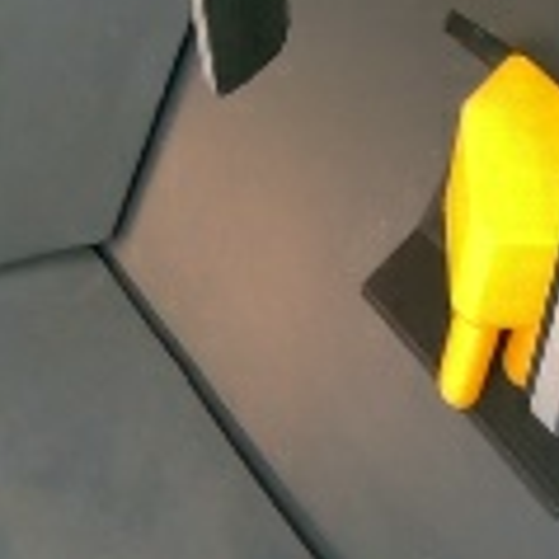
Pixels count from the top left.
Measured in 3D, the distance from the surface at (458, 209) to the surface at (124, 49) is 0.251 meters.
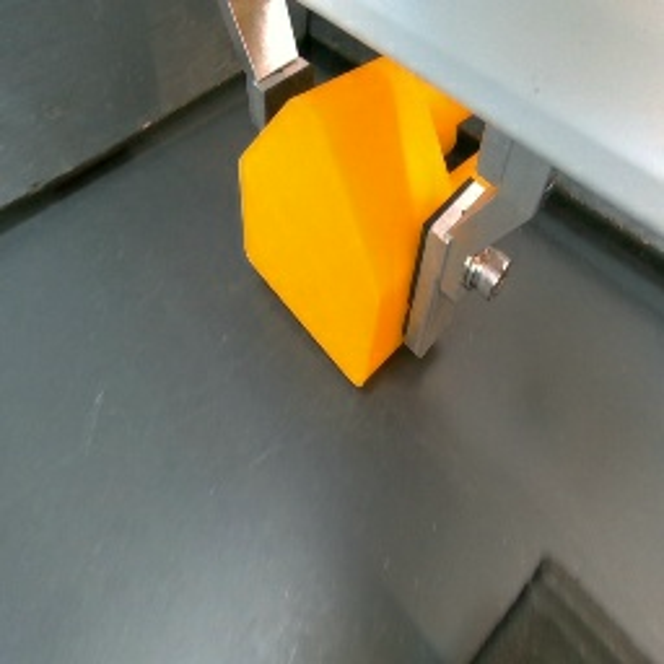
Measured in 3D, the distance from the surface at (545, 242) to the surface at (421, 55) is 0.122 meters.
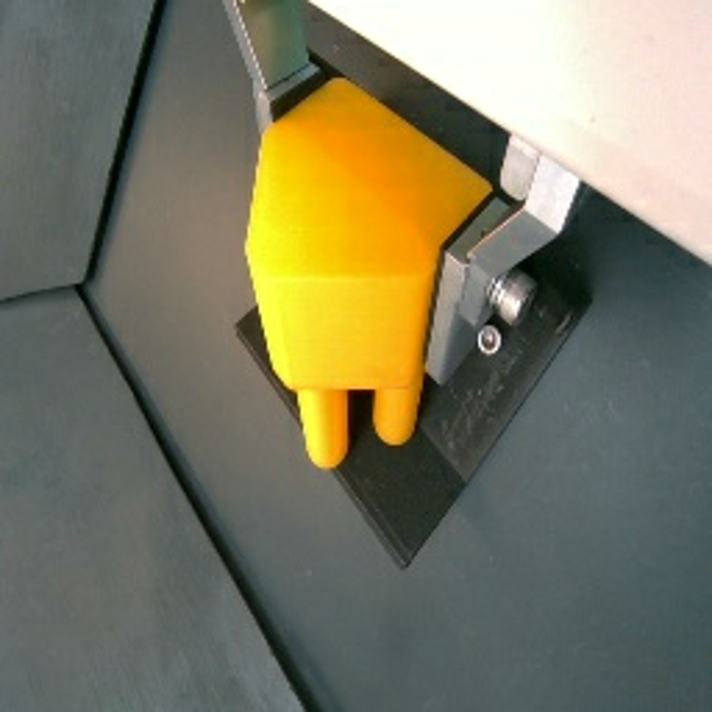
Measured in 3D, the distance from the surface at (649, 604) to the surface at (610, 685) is 0.032 meters.
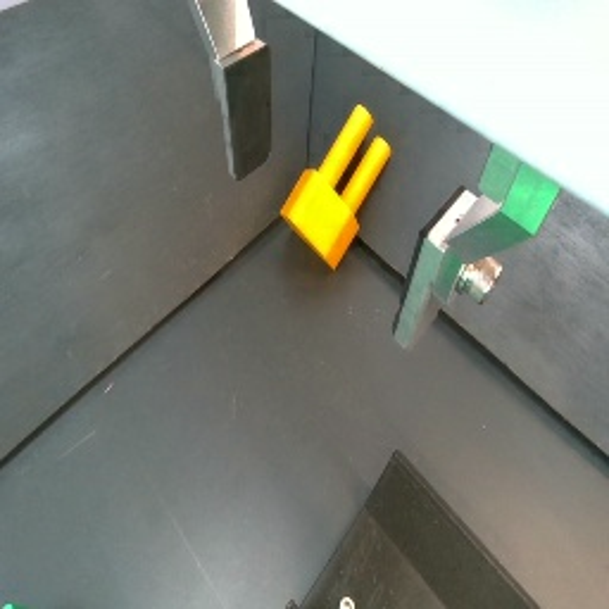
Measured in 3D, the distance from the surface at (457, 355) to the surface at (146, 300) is 0.276 meters.
